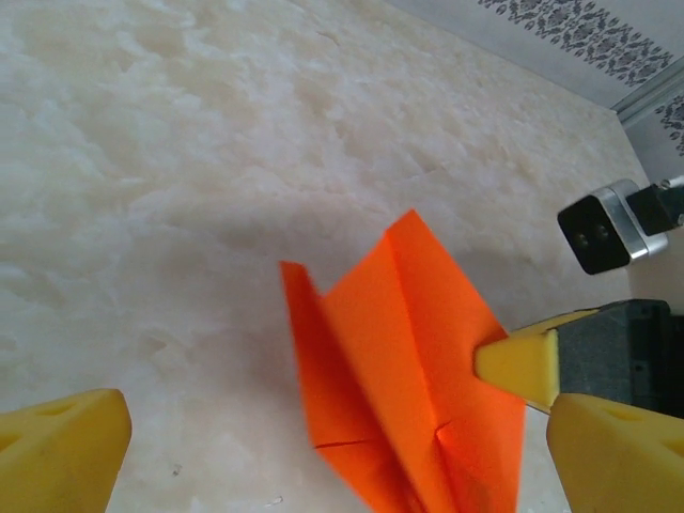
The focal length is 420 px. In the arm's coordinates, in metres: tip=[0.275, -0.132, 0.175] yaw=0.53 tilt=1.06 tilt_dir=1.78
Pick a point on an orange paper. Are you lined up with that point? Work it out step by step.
Orange paper: at (419, 435)
Where the gripper would land, going straight down: (185, 461)
Error right in the image ≈ 0.090 m
Error up in the image ≈ 0.011 m
Image right, in the arm's axes = (cos(yaw), sin(yaw)) = (cos(0.53), sin(0.53)) = (0.863, 0.506)
Image up, in the arm's axes = (-sin(yaw), cos(yaw)) = (-0.506, 0.863)
Move = error right * image right + error up * image up = 0.090 * (0.863, 0.506) + 0.011 * (-0.506, 0.863) = (0.072, 0.055) m
Goal = tip + move = (0.275, -0.132) + (0.072, 0.055) = (0.347, -0.077) m
Distance to move = sqrt(0.072^2 + 0.055^2) = 0.091 m
Lined up (within 0.02 m)? 0.091 >= 0.02, so no
